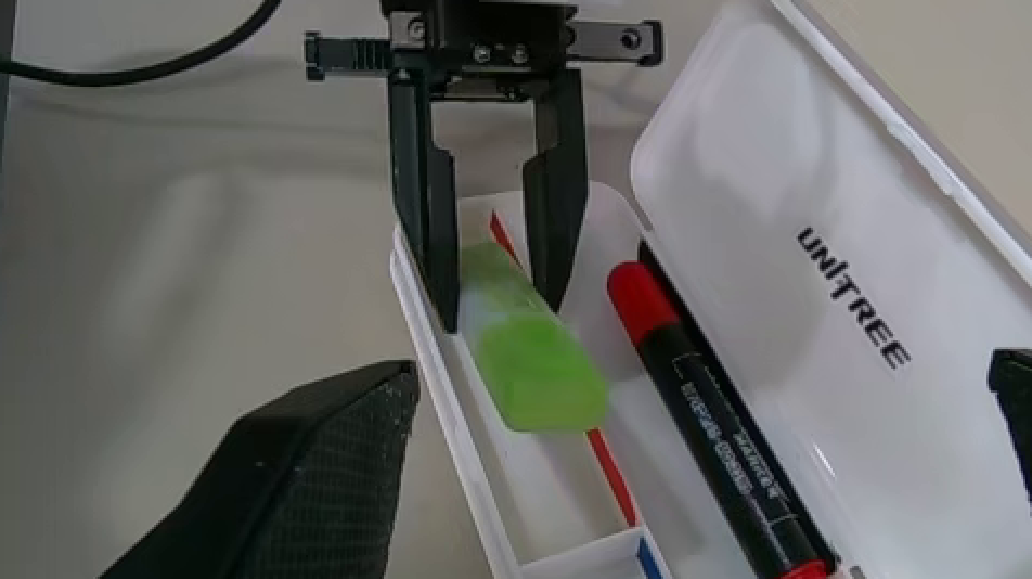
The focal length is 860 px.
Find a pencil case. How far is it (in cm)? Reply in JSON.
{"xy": [827, 335], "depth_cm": 25.0}
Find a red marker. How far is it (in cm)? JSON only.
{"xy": [705, 428], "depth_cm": 25.4}
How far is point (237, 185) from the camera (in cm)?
30.7
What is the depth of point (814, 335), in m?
0.25
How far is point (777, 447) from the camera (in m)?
0.26
